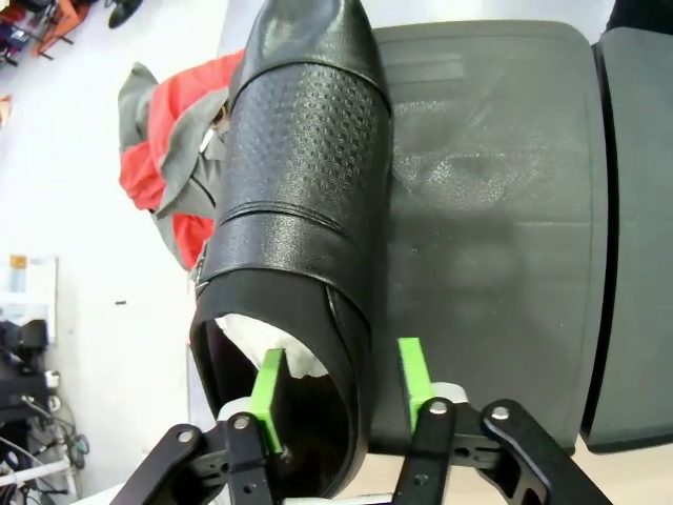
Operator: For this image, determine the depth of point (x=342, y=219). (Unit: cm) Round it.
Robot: 14 cm
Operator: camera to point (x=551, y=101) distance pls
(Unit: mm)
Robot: 165 mm
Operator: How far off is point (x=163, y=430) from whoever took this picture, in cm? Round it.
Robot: 148 cm
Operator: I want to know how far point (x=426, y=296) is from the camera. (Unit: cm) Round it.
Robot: 21 cm
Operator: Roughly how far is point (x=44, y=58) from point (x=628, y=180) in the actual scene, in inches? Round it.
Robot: 150 in
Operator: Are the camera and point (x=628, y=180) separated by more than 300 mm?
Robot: no
